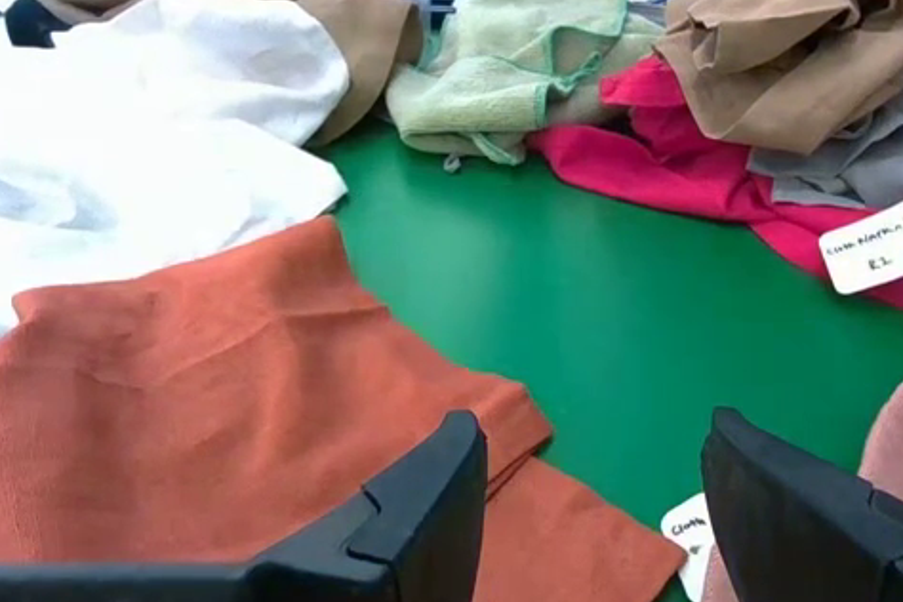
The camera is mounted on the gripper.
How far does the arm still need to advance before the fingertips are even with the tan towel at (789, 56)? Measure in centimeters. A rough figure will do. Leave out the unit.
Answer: 26
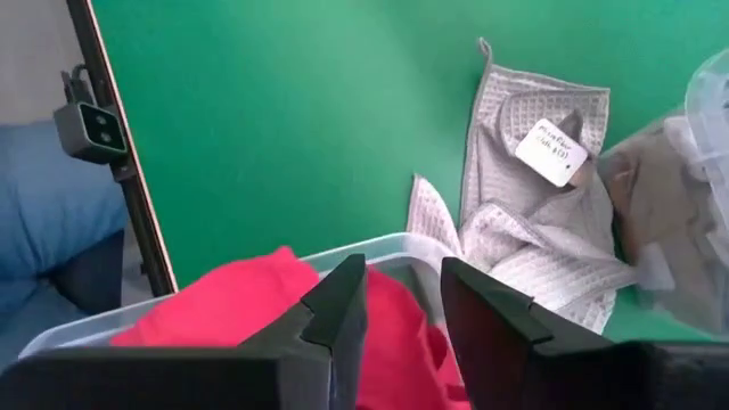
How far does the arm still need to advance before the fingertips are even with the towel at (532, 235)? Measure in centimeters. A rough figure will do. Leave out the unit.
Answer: 16
